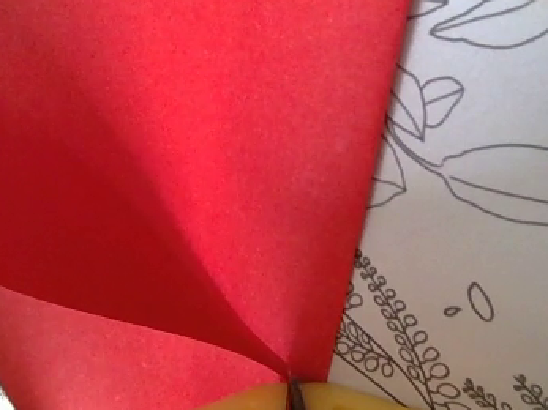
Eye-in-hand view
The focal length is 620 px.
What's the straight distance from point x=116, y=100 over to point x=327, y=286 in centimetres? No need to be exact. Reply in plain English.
The distance separating point x=116, y=100 and point x=327, y=286 is roughly 4 centimeters.
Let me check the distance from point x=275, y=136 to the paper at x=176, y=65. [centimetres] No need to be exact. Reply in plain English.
The straight-line distance between point x=275, y=136 and the paper at x=176, y=65 is 2 centimeters.
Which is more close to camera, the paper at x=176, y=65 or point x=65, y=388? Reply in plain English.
When the paper at x=176, y=65 and point x=65, y=388 are compared by distance to the camera, the closer is the paper at x=176, y=65.
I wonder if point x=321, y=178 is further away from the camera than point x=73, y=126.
No
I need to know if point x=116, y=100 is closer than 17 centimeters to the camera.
Yes
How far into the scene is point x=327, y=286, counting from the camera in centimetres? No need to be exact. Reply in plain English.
Measured from the camera, point x=327, y=286 is 8 centimeters away.
